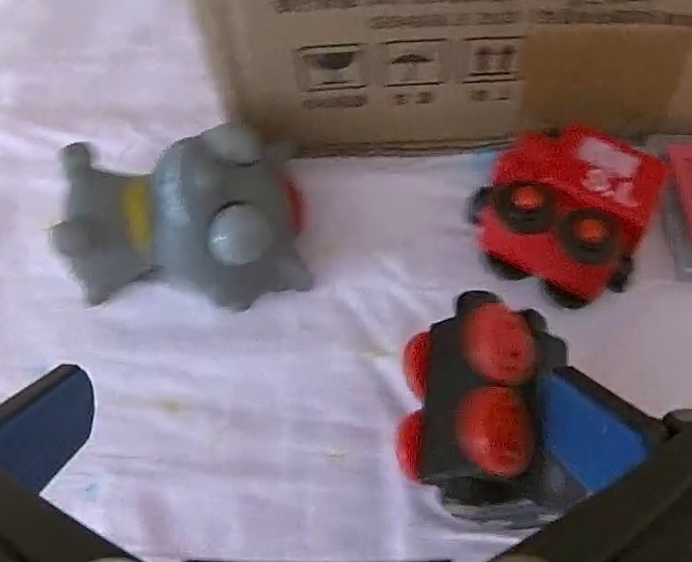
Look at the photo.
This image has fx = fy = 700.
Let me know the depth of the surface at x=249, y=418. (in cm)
Looks like 19.5 centimeters.

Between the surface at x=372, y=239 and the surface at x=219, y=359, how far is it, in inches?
It comes to 2.4 inches.

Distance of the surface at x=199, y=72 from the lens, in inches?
The surface at x=199, y=72 sits about 10.2 inches away.

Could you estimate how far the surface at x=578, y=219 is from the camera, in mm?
I'd say 189 millimeters.

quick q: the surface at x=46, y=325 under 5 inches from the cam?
no

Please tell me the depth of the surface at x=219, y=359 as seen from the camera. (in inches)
Its depth is about 8.0 inches.

